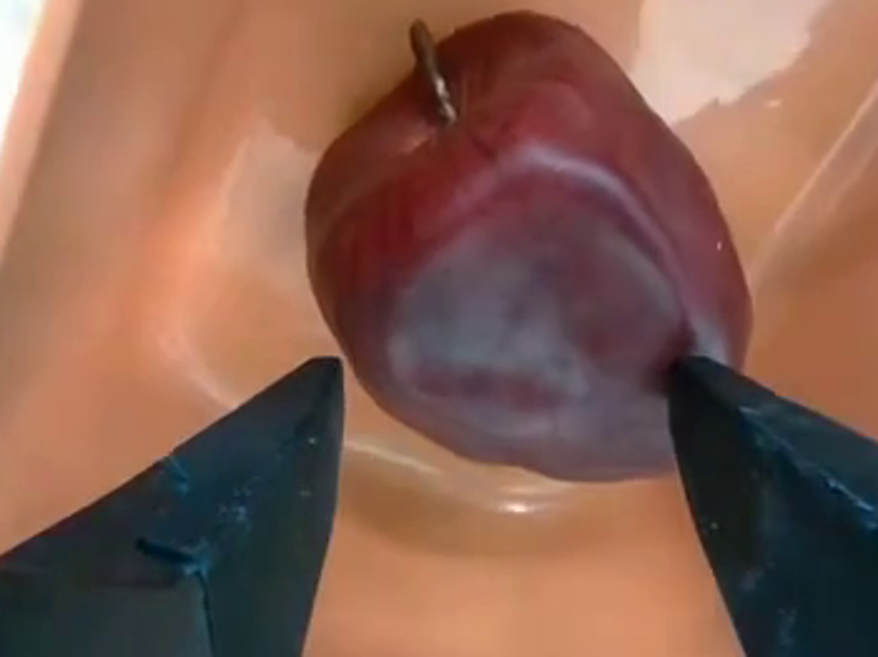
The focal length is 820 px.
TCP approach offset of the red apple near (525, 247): 0.007 meters.
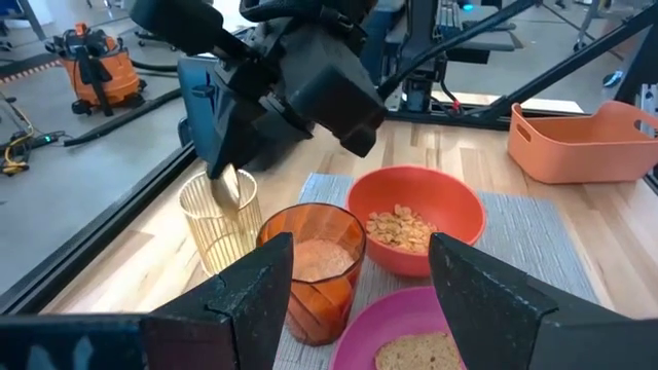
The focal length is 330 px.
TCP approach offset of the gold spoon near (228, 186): 0.150 meters.
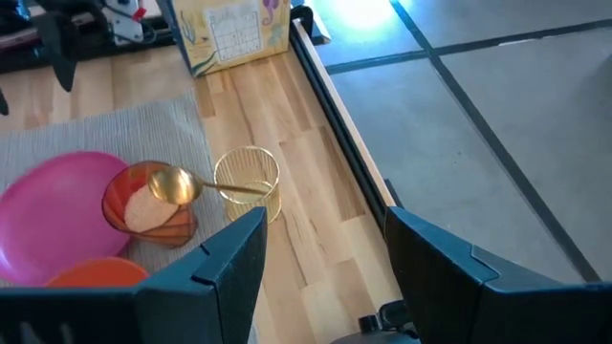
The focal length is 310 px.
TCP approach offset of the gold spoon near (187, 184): 0.197 meters.
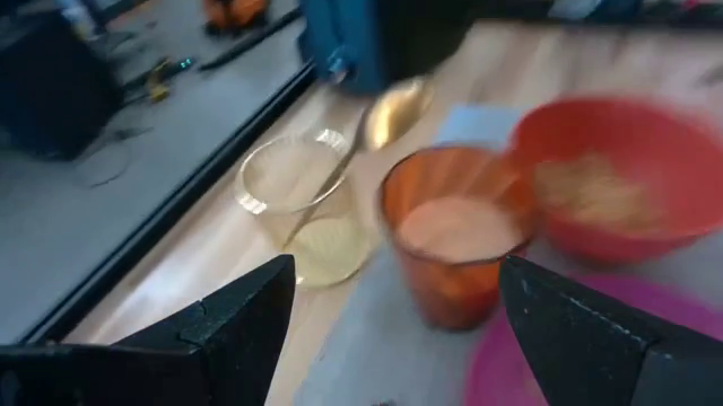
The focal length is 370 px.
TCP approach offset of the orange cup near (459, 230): 0.119 meters.
